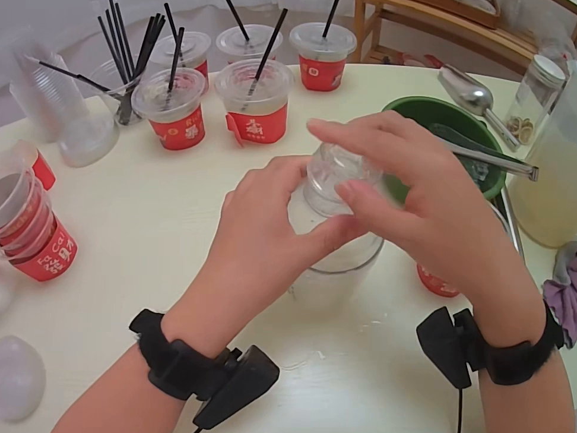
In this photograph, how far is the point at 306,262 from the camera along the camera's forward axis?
0.738 ft

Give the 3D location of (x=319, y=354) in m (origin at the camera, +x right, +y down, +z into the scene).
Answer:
(0.034, 0.138, 0.351)

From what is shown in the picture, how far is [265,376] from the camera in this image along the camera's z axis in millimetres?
233

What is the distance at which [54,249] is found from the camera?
0.36 meters

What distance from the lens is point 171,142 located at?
0.48 meters

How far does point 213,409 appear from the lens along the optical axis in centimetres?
23.1

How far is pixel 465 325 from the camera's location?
0.786ft

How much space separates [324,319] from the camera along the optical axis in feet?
1.20

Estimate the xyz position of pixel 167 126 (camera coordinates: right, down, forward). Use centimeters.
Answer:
(-15.4, -12.3, 45.5)

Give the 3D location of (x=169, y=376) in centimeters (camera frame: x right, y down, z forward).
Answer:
(-7.2, 9.7, 19.9)

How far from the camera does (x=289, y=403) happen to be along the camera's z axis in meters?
0.33

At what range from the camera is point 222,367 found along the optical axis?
225mm
